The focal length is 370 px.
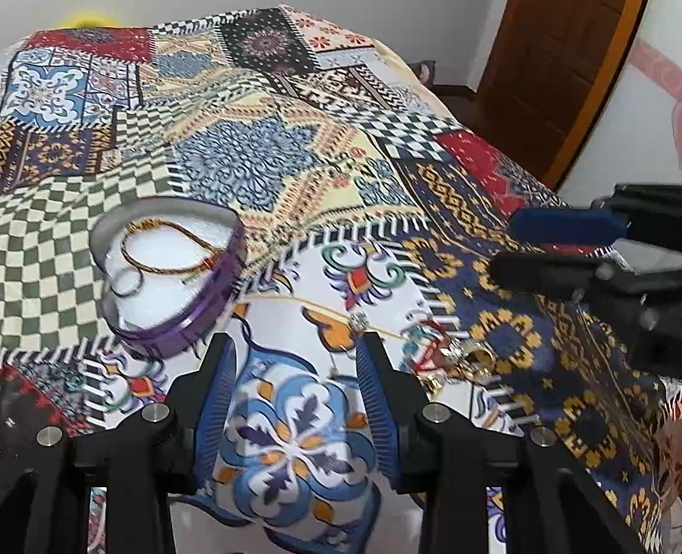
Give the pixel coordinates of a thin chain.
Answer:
[357, 321]

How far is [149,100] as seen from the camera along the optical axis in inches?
16.11

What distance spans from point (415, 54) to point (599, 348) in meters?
1.897

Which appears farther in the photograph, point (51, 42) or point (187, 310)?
point (51, 42)

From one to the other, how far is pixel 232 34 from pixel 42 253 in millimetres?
609

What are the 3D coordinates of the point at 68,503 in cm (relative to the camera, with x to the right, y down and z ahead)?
(-5.1, 4.7, 4.7)

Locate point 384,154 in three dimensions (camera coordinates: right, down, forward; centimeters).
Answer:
(3.9, -10.4, 30.0)

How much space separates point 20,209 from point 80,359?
15.3cm

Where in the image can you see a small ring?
[126, 282]

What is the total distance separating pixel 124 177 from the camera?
0.843ft

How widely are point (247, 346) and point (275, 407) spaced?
0.134 ft

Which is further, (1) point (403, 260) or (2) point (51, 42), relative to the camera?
(2) point (51, 42)

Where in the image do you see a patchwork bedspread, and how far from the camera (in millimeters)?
(237, 153), 286 millimeters

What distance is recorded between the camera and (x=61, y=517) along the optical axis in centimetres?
4.2

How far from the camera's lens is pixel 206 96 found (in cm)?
37.9

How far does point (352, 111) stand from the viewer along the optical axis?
39.0 centimetres

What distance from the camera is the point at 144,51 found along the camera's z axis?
497 millimetres

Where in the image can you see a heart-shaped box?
(171, 273)

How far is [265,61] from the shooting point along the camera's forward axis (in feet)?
1.859

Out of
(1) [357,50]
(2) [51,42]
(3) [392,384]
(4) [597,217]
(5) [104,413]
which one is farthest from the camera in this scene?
(1) [357,50]

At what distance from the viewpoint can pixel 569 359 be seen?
0.565 feet
